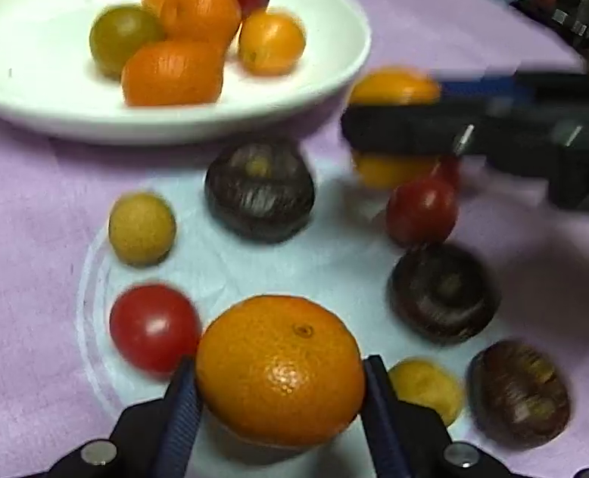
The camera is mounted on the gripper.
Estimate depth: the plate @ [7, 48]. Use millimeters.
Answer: It's about 221 millimeters away.
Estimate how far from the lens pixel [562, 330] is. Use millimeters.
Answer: Looks like 185 millimeters.
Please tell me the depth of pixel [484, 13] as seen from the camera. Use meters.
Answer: 0.420 meters or so.
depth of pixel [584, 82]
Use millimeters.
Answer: Approximately 141 millimeters.
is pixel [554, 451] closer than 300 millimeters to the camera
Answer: Yes.
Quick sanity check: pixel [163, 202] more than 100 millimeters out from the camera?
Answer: Yes.
